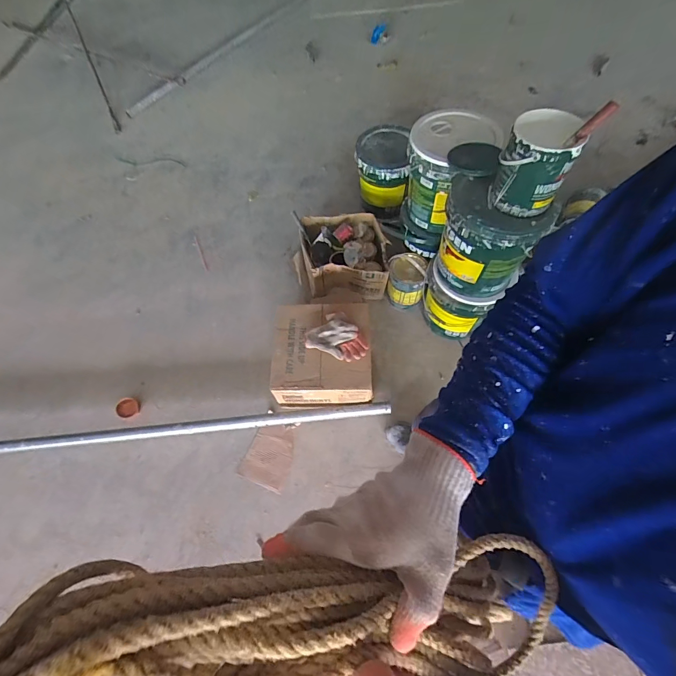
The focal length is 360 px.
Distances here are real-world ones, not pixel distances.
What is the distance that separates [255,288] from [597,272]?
63.92 inches

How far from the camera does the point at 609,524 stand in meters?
0.254

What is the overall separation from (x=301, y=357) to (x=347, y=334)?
188 millimetres

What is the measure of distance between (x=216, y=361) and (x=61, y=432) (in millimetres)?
662

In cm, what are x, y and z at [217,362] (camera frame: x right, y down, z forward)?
(-54.5, 11.3, 163.9)

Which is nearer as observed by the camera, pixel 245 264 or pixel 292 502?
pixel 292 502

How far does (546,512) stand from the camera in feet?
1.097

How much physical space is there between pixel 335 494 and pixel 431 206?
3.690 feet

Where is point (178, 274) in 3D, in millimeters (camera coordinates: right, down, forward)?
(-831, -331, 1884)

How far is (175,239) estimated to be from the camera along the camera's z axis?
198.0 centimetres

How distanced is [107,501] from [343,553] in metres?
1.517

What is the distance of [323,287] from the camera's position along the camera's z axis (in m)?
1.697

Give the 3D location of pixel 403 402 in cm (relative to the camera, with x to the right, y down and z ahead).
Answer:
(26.2, 25.9, 145.2)

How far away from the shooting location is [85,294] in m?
1.826

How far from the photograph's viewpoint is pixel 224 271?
1.852 m

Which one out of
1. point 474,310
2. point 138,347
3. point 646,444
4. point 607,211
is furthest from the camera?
point 138,347

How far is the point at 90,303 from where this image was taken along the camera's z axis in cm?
182.9

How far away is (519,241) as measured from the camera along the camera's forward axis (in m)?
1.000

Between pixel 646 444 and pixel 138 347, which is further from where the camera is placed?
pixel 138 347

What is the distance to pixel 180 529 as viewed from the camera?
1348mm

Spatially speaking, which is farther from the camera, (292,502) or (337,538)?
(292,502)

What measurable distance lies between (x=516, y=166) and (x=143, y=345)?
63.25 inches

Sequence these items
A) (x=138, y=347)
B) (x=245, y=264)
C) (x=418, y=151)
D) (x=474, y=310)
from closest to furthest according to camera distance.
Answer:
(x=418, y=151), (x=474, y=310), (x=138, y=347), (x=245, y=264)
